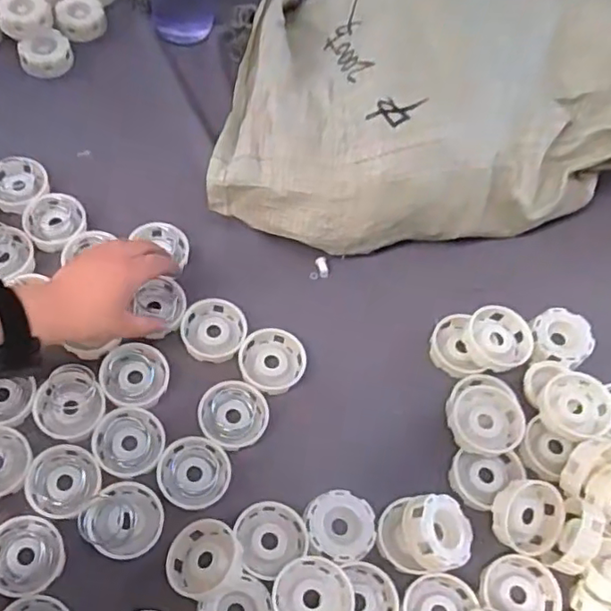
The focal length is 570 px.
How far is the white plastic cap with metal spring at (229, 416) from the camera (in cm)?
51.1
